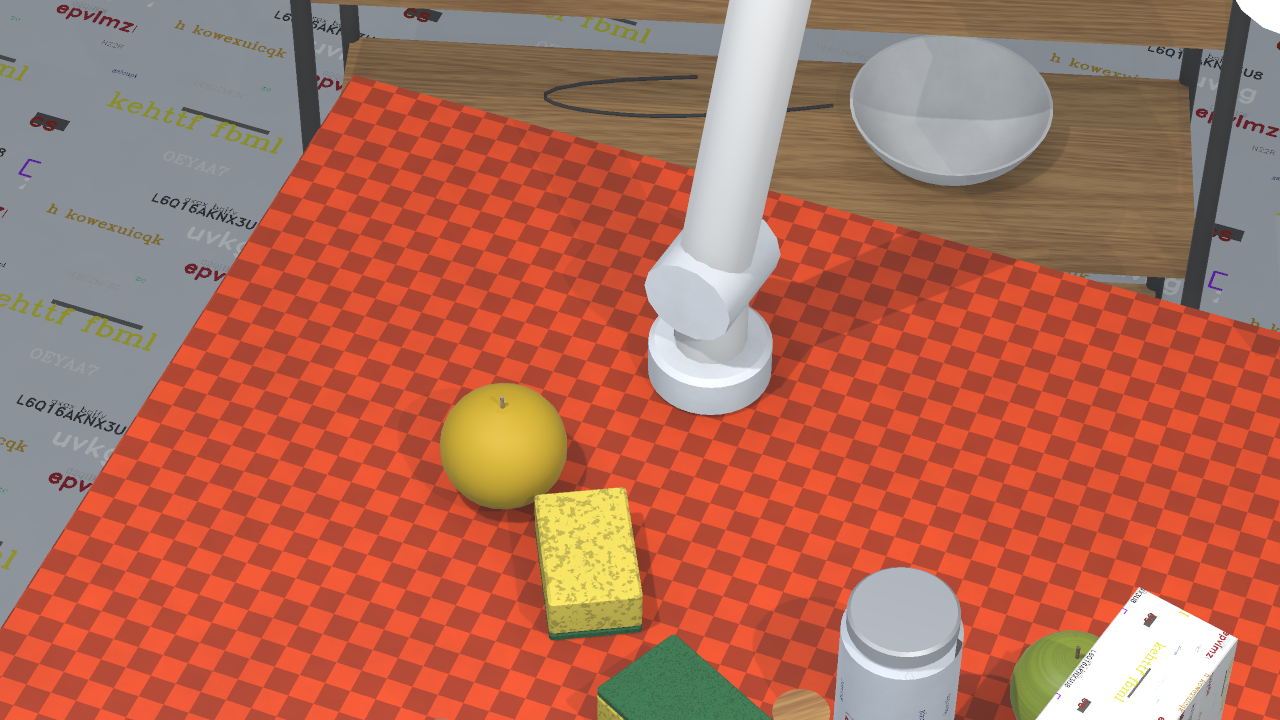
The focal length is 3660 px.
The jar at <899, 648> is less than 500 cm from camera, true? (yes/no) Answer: yes
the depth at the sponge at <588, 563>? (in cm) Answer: 229
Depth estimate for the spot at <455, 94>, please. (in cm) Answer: 342
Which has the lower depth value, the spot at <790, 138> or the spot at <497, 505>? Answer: spot at <497, 505>
